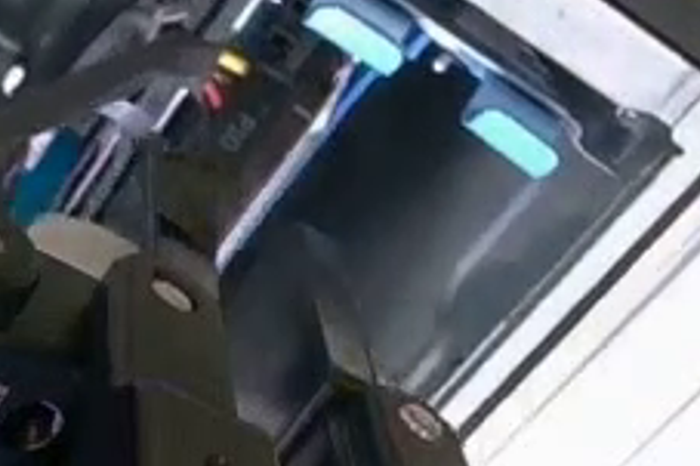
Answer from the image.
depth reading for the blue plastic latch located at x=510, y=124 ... 19.4 cm
